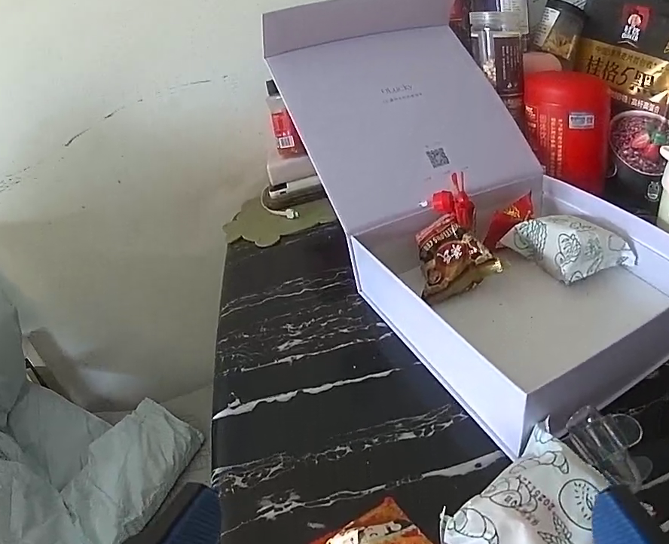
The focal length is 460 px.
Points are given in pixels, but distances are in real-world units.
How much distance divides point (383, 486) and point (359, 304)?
0.186m

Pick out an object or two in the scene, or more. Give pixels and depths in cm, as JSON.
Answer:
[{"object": "small red sweet", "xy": [514, 216], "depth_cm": 39.7}, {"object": "open lavender gift box", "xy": [589, 380], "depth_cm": 23.4}, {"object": "white patterned pastry packet", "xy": [521, 539], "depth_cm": 16.7}, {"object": "red windmill toy", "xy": [453, 207], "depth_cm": 38.8}, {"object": "brown snack packet", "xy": [453, 260], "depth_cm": 36.8}, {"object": "black marbled bench", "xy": [303, 411], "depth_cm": 31.6}]

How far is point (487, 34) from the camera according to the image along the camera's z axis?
0.455m

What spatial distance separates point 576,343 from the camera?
0.307 metres

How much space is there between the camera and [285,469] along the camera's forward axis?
10.85 inches

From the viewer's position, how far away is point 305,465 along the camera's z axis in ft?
0.904

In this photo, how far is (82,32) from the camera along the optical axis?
20.28 inches

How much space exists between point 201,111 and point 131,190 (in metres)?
0.156

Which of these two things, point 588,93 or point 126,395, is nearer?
point 588,93

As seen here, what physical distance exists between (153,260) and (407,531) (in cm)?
62.0

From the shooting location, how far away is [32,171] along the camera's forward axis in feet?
1.947

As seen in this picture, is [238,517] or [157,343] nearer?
[238,517]

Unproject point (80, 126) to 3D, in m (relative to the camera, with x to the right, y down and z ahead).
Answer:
(-0.375, -0.223, 0.582)

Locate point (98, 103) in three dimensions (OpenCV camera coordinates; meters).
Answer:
(-0.342, -0.250, 0.573)

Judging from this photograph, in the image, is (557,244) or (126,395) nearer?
(557,244)

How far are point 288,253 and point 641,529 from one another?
467 mm

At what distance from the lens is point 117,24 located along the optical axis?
1.713 ft

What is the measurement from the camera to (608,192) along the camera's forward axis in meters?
0.504
